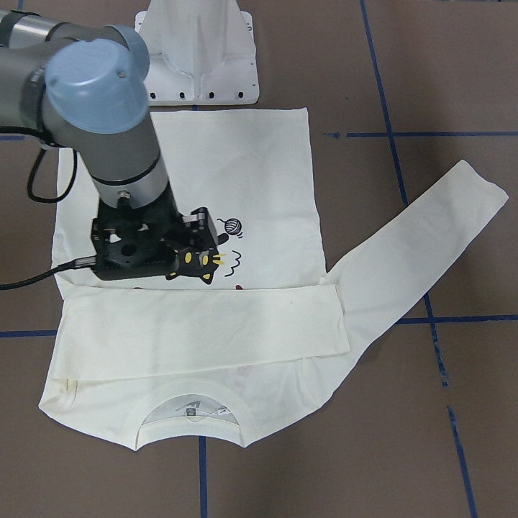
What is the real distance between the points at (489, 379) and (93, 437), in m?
0.642
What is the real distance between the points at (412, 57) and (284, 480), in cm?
93.7
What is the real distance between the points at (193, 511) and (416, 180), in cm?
71.9
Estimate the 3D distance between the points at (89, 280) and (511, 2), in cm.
118.9
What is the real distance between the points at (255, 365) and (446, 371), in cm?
31.5
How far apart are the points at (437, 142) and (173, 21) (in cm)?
57.7
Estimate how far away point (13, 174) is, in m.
0.941
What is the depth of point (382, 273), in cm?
88.8
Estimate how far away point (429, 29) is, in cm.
115.9
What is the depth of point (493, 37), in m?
1.160
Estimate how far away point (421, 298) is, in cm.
87.5
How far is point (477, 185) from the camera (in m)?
0.978
